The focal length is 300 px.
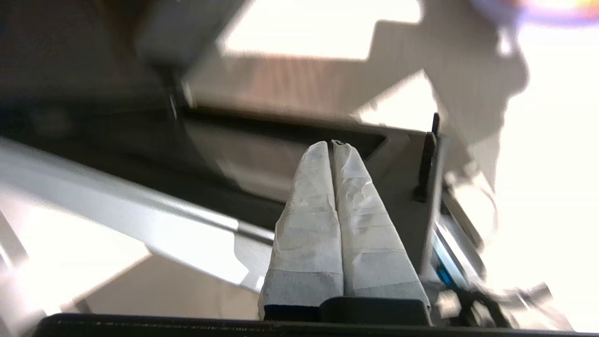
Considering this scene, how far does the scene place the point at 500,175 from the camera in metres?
0.328

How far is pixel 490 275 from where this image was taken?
1.185 ft

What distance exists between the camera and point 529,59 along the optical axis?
0.289m

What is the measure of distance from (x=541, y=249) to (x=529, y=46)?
0.711ft

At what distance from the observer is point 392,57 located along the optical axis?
0.337 metres

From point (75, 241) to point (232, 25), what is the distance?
0.692 m

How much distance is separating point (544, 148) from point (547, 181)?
37 mm

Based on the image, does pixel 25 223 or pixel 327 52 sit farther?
pixel 25 223

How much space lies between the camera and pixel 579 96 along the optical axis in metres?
0.282

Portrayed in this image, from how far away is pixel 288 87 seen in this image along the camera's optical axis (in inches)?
15.64

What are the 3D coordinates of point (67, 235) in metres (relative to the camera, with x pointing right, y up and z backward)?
(-0.588, -0.166, -0.754)

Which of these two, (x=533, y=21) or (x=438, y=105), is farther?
(x=438, y=105)

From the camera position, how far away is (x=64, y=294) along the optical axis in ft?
2.849

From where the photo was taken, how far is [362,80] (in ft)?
1.170

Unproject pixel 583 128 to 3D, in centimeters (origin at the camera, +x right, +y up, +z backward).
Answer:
(27.2, 3.9, -28.7)

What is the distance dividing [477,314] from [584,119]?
9.37 inches

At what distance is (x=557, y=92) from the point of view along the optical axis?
0.288 metres

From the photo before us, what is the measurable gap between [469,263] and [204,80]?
43.5cm

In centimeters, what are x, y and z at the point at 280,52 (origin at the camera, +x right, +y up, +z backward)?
(-2.6, 15.1, -38.9)

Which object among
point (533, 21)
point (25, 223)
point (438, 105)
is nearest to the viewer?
point (533, 21)

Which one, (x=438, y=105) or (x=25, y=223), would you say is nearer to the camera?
(x=438, y=105)

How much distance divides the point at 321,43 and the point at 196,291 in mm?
1170

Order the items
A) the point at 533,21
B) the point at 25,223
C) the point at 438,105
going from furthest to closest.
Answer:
the point at 25,223 > the point at 438,105 > the point at 533,21
